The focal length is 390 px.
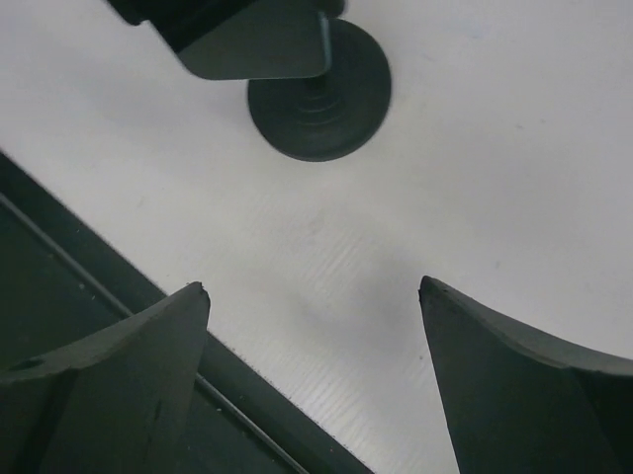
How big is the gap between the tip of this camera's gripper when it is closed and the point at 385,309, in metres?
0.14

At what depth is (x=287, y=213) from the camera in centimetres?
29.5

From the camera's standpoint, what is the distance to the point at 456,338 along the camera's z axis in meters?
0.11

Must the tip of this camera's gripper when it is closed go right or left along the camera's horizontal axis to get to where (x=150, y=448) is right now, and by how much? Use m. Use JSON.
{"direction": "left", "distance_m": 0.041}

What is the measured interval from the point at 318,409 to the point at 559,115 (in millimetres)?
272

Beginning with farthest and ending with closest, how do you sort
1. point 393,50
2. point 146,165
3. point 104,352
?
point 146,165, point 393,50, point 104,352

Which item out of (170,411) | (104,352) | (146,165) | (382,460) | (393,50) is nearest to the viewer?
(104,352)

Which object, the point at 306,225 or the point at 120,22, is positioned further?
the point at 120,22

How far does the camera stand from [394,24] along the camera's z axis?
0.980ft

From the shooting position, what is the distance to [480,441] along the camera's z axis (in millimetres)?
95

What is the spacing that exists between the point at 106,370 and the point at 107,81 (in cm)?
33.6

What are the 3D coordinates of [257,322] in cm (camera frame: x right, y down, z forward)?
(-4.5, 6.0, 28.9)

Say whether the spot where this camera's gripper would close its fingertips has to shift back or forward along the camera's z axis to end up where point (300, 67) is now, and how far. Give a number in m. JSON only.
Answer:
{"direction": "forward", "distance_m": 0.034}

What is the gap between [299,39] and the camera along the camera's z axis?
0.17 metres

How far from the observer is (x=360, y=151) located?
291mm

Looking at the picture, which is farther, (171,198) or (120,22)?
(120,22)

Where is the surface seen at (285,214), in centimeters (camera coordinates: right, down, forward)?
(-2.5, -2.1, 29.5)

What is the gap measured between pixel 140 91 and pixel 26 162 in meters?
0.12

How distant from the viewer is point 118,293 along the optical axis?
310 mm

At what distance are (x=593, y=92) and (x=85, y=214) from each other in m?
0.40

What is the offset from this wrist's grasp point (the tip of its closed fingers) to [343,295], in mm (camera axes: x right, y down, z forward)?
(20, 21, 132)

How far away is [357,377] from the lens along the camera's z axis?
0.27 meters

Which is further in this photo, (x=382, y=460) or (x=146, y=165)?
(x=146, y=165)

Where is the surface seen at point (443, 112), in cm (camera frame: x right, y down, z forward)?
(9.3, -9.7, 28.5)

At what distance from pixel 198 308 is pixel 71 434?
70 millimetres

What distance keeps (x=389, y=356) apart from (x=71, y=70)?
1.193 ft

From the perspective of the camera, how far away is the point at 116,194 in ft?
1.05
